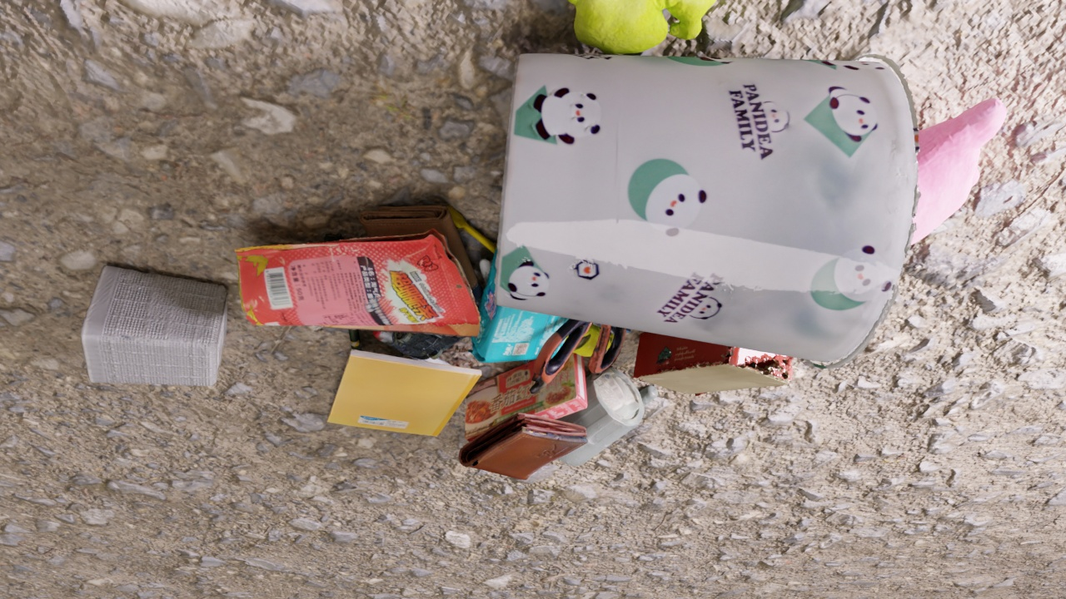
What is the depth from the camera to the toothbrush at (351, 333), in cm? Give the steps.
Opposite edges: (333, 233), (352, 349)
Physical size across the line of sight ~ 12.1 cm
Apparent size = sqrt((352 - 333)**2 + (349 - 233)**2) = 118 px
Focal length ~ 760 px
Depth = focal length * physical size / apparent size = 760 * 12.1 / 118 = 77.9 cm
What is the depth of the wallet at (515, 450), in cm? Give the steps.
Opposite edges: (459, 459), (586, 433)
Physical size across the line of sight ~ 14.8 cm
Apparent size = sqrt((586 - 459)**2 + (459 - 433)**2) = 130 px
Depth = focal length * physical size / apparent size = 760 * 14.8 / 130 = 86.5 cm
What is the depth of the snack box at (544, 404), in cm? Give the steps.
Opposite edges: (464, 410), (586, 380)
Physical size across the line of sight ~ 14.4 cm
Apparent size = sqrt((586 - 464)**2 + (410 - 380)**2) = 126 px
Depth = focal length * physical size / apparent size = 760 * 14.4 / 126 = 86.9 cm
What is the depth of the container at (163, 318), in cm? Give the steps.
Opposite edges: (82, 326), (226, 326)
Physical size across the line of sight ~ 14.2 cm
Apparent size = 226 - 82 = 144 px
Depth = focal length * physical size / apparent size = 760 * 14.2 / 144 = 74.9 cm
